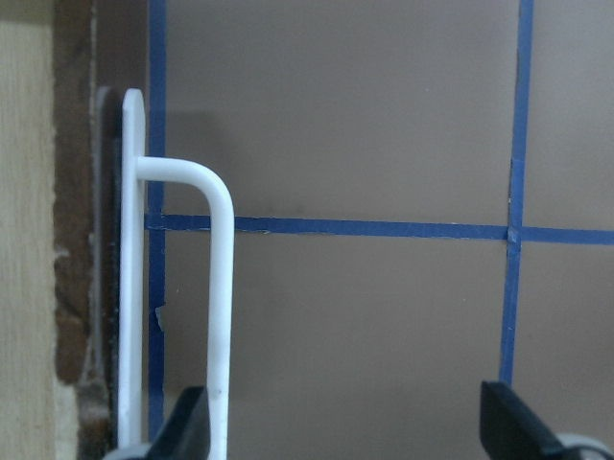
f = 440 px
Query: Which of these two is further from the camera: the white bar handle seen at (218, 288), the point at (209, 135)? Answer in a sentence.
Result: Between the white bar handle seen at (218, 288) and the point at (209, 135), the more distant from the lens is the point at (209, 135).
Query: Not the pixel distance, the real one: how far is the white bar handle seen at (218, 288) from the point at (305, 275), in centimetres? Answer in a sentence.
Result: The straight-line distance between the white bar handle seen at (218, 288) and the point at (305, 275) is 14.5 cm.
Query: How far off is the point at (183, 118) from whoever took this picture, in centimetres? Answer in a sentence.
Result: Along the camera's viewing axis, the point at (183, 118) is 28.1 cm out.
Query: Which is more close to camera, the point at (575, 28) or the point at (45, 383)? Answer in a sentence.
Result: From the camera's viewpoint, the closer of the point at (575, 28) and the point at (45, 383) is the point at (45, 383).
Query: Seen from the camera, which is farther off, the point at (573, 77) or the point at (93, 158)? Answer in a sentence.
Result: Depth comparison of the point at (573, 77) and the point at (93, 158): the farther is the point at (573, 77).
